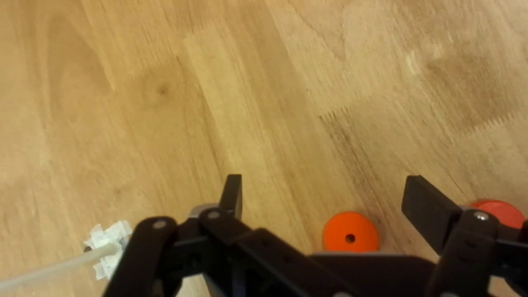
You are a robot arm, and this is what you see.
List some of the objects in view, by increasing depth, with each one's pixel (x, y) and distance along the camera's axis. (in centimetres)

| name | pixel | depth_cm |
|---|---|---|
| orange round disc | [350, 231] | 21.3 |
| white plastic tube | [110, 248] | 24.5 |
| crumpled white tape | [119, 233] | 25.3 |

